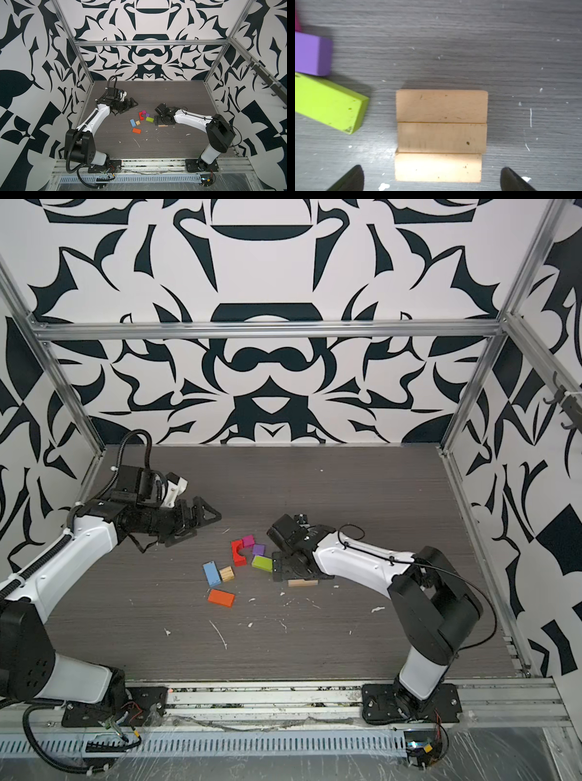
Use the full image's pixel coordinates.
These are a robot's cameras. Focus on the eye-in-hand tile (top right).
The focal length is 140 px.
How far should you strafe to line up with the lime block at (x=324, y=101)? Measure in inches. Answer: 3 to the left
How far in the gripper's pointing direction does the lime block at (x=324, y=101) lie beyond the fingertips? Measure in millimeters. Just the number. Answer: 41
